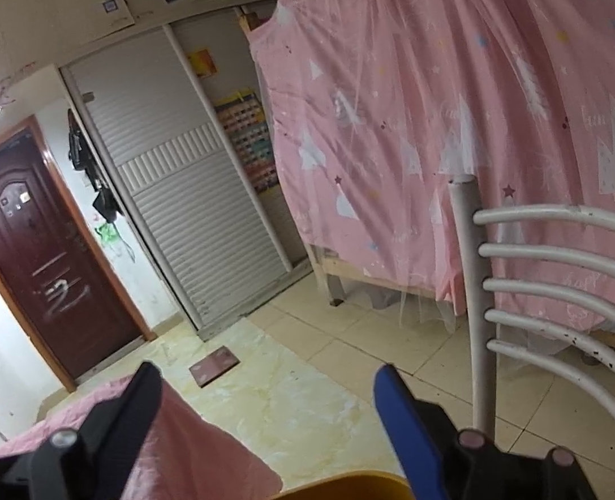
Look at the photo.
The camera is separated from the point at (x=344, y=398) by 1237mm.
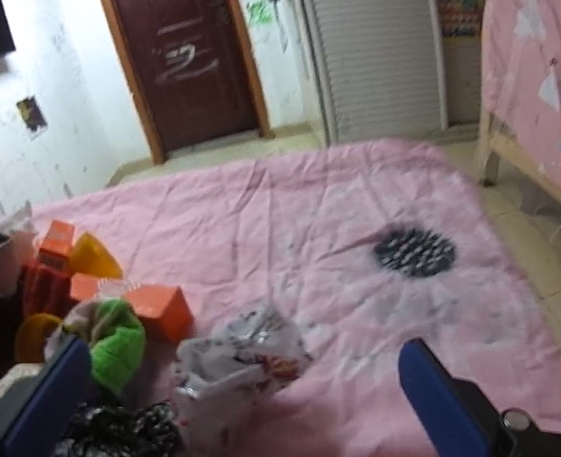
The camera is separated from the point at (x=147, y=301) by 190mm.
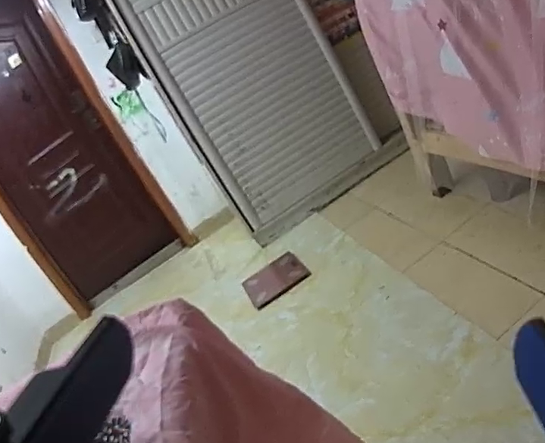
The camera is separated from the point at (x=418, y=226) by 1701mm.
